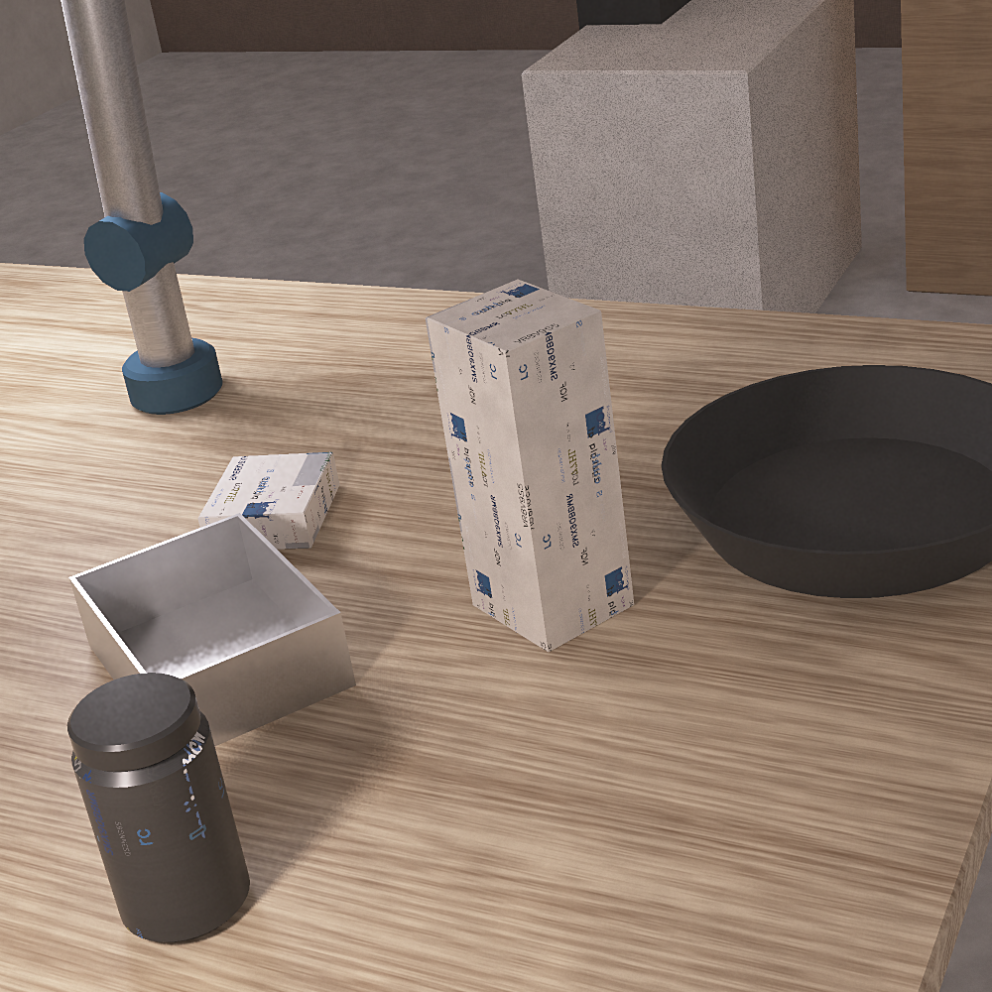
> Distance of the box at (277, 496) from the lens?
Approx. 1149 mm
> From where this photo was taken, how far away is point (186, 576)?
Approx. 1083 mm
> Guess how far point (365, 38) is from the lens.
Approx. 4771 mm
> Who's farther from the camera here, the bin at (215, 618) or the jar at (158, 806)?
The bin
